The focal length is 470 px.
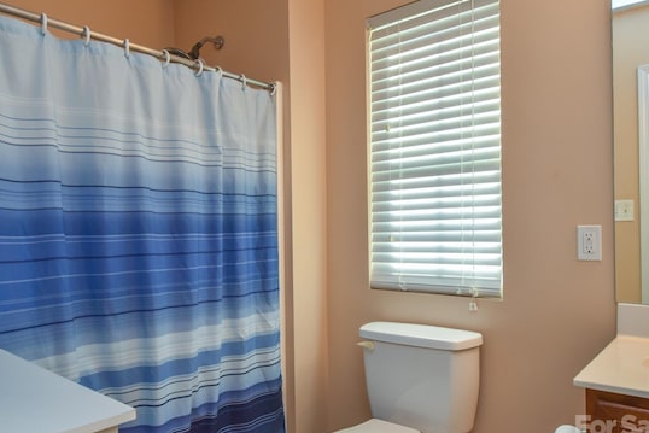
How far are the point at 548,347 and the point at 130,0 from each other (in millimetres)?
2465

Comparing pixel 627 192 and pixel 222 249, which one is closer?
pixel 627 192

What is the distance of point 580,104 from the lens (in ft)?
5.13

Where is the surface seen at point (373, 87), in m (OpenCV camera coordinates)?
(0.21, -0.56, 2.08)

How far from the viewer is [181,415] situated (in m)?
1.63

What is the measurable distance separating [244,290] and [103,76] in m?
0.92

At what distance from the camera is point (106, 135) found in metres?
1.48

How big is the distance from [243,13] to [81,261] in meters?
1.38

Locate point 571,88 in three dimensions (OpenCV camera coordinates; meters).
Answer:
(0.82, -0.42, 1.58)

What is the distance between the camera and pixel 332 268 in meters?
2.18

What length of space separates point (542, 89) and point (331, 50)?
960 millimetres

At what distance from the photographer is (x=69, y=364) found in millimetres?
1351

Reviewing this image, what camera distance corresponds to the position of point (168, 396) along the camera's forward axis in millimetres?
1596

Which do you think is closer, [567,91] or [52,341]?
[52,341]

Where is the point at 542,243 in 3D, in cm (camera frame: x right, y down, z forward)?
(75, 9, 163)

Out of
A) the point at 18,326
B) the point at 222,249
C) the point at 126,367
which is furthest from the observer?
the point at 222,249

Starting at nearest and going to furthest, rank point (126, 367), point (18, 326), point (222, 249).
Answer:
point (18, 326) < point (126, 367) < point (222, 249)

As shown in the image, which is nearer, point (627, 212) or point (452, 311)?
point (627, 212)

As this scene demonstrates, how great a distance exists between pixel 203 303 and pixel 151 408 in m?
0.39

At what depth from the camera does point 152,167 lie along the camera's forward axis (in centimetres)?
160

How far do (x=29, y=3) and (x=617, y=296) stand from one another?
2.54 m

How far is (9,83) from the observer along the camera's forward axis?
128 cm

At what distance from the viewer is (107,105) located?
4.88 ft
